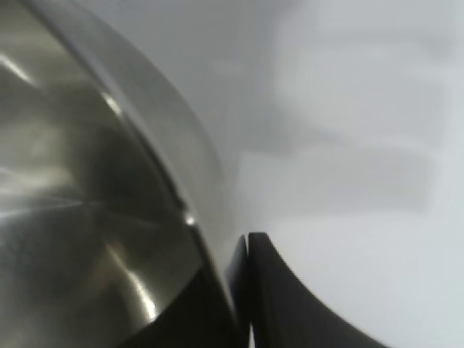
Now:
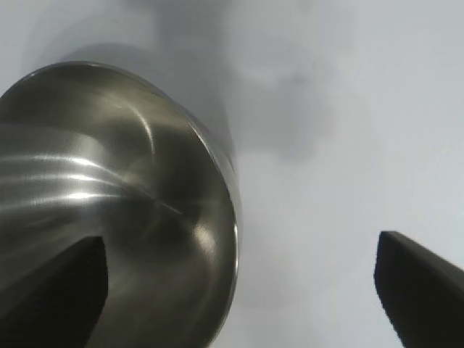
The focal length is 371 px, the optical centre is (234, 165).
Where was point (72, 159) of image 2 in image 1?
out of view
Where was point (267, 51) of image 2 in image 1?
out of view
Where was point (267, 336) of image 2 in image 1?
out of view
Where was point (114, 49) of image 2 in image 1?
out of view
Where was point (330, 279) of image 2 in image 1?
[335, 283]
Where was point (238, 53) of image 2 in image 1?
out of view
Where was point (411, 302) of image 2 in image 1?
on the gripper
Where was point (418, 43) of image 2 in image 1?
out of view
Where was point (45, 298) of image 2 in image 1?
on the gripper
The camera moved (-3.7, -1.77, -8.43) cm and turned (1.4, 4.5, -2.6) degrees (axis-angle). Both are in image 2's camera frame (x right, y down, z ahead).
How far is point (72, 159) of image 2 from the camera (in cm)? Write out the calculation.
In image 1: out of view, so can't triangulate
Depth by eye ≈ 28.8 cm
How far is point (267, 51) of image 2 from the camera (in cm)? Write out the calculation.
In image 1: out of view, so can't triangulate
Depth by eye ≈ 27.6 cm
